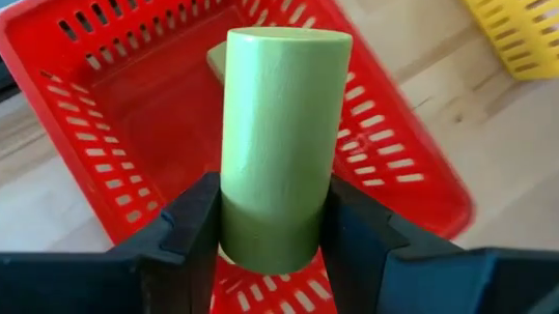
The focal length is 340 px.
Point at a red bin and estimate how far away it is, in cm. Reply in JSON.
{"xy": [101, 96], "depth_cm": 16.7}
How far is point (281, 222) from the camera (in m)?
0.083
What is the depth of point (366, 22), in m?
0.193
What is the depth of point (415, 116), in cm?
12.4
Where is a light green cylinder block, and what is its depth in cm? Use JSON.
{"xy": [282, 106], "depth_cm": 7.4}
